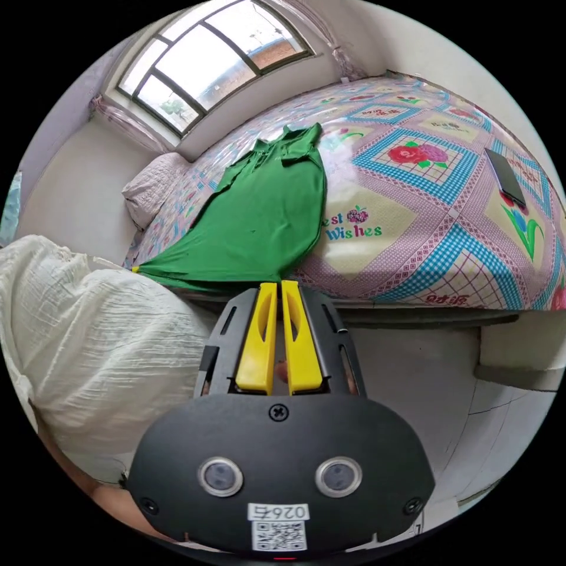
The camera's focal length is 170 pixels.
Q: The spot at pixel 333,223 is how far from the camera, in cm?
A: Around 33.4 centimeters.
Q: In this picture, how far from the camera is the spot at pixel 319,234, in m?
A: 0.337 meters or so.
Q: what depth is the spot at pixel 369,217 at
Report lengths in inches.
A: The depth is 11.6 inches.
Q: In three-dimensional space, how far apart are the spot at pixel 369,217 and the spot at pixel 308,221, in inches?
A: About 5.3 inches apart.
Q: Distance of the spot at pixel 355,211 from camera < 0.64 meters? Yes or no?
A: yes
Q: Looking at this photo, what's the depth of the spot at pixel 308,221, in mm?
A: The depth is 358 millimeters.
